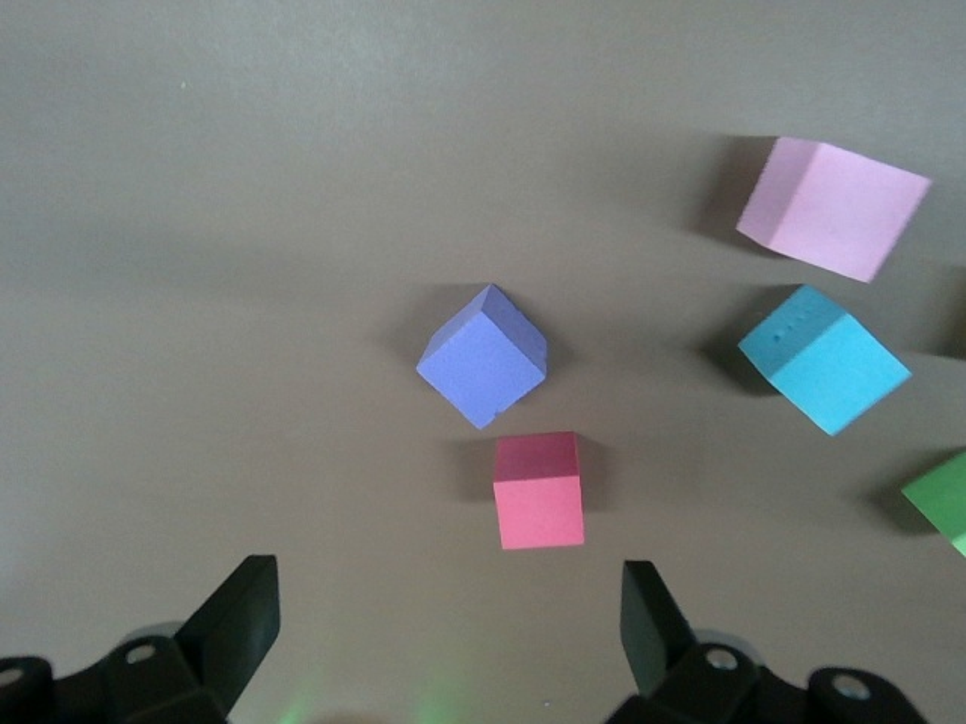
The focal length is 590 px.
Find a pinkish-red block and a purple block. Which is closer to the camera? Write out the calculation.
Pinkish-red block: at (538, 466), depth ≈ 41.3 cm
Purple block: at (830, 207), depth ≈ 31.5 cm
Depths: 31.5 < 41.3
Answer: purple block
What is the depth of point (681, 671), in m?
0.10
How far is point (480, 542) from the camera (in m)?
0.50
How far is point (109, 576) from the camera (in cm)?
54.5
